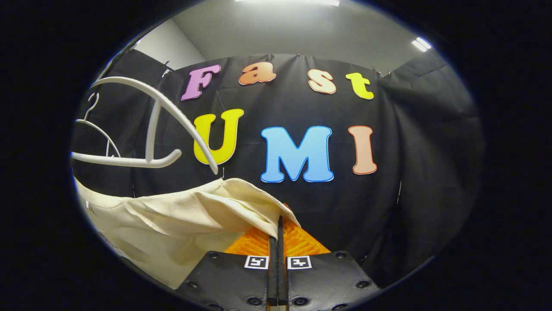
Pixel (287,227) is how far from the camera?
around 4.2 in
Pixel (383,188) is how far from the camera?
around 24.0 in
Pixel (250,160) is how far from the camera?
around 23.7 in
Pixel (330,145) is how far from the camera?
around 24.7 in
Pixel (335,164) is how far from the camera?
around 24.4 in
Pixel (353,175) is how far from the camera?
around 24.4 in
